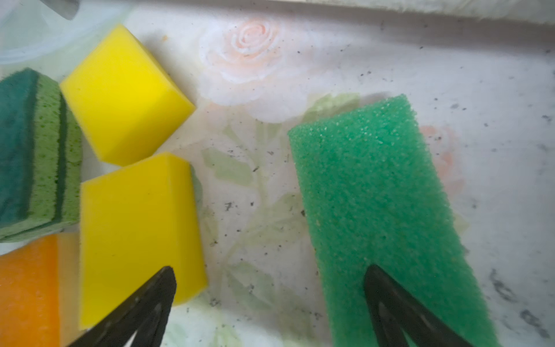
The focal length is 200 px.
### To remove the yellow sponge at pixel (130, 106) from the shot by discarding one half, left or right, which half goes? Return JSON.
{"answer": "left"}

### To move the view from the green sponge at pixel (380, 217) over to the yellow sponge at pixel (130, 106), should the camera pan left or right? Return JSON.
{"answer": "left"}

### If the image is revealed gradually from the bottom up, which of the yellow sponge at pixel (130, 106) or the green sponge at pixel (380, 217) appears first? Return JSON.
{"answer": "the green sponge"}

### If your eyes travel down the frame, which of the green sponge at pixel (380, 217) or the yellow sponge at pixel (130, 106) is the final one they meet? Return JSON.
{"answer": "the green sponge"}

